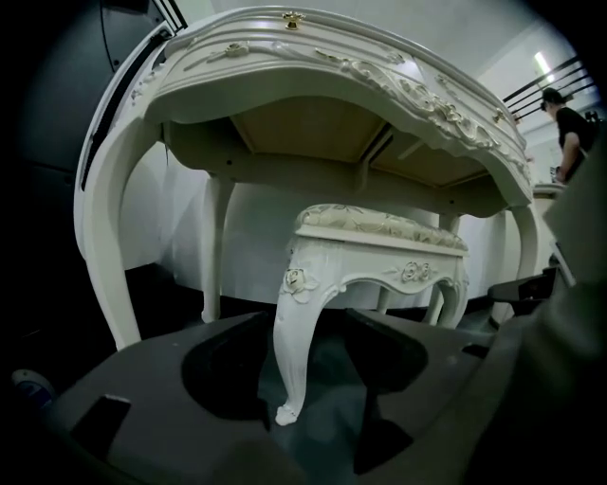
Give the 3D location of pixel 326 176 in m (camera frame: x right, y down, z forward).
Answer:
(0.067, -0.207, 0.426)

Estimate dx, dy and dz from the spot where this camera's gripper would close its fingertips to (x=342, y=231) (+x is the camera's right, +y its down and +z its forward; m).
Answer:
(0.032, -0.065, 0.040)

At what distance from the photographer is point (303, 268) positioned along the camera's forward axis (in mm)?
146

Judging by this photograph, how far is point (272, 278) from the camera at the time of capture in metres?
0.526

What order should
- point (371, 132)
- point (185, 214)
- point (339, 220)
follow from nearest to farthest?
1. point (339, 220)
2. point (371, 132)
3. point (185, 214)

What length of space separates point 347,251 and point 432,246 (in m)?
0.145

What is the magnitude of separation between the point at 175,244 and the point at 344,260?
70.7 cm

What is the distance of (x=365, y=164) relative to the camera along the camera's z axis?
35.3 centimetres

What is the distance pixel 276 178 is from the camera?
0.421 m

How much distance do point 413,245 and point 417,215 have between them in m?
0.481

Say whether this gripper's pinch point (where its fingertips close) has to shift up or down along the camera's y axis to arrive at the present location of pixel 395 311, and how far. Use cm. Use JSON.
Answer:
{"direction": "down", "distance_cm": 25.5}

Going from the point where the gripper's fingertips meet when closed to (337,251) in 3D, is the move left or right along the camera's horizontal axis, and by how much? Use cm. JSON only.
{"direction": "right", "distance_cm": 2.6}

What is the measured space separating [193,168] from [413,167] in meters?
0.606

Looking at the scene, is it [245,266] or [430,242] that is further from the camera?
[245,266]

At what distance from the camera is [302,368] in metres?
0.136

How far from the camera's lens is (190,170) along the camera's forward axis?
0.475 metres

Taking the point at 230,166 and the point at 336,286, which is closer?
the point at 336,286

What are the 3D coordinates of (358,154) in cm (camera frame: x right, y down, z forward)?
(14.5, -23.7, 34.1)

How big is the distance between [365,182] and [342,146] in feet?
0.376

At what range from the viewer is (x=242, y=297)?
1.732 feet

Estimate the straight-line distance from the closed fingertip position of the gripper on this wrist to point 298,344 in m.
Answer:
0.066

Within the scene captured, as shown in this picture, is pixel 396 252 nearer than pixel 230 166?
Yes

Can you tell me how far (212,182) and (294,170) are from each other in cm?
26.1

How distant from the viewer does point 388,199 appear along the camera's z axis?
0.450 m

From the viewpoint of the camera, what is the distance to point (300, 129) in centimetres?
27.8

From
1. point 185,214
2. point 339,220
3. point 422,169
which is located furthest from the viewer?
point 185,214

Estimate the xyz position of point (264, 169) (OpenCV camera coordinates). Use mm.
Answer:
(-129, -229, 411)
